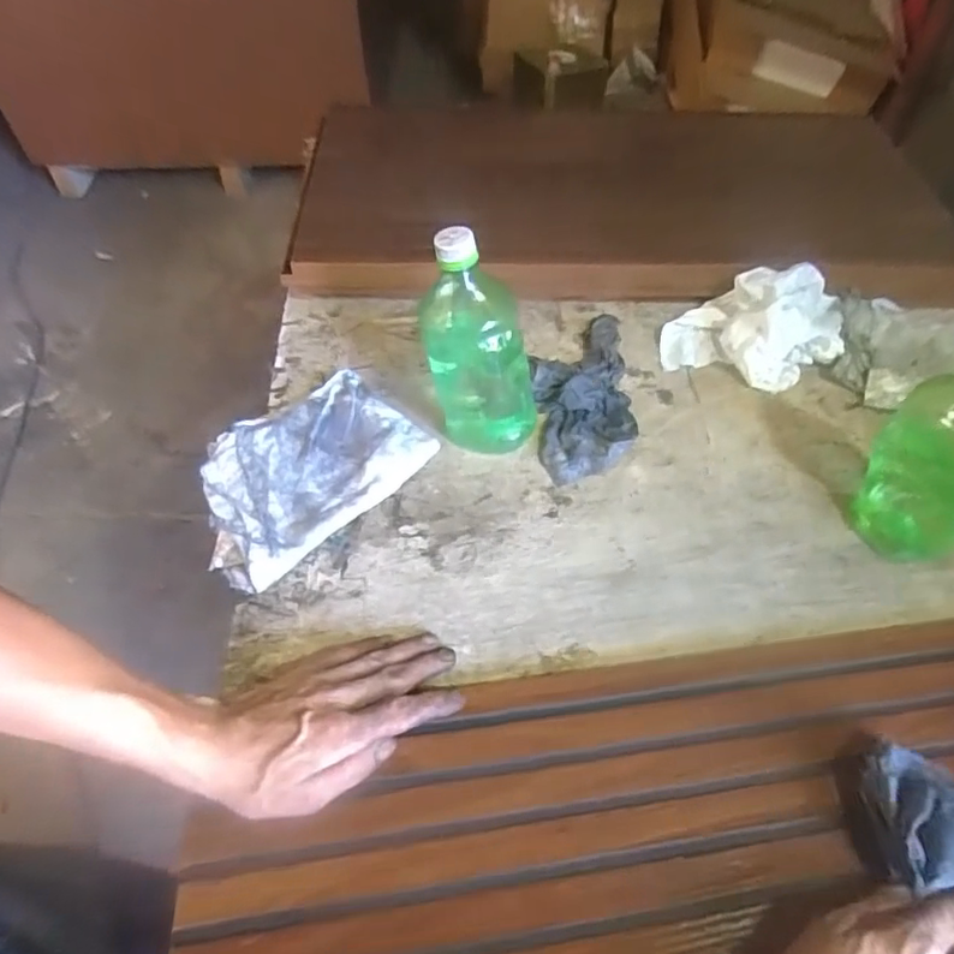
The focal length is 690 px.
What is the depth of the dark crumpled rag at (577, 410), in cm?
67.7
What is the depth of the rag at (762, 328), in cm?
72.0
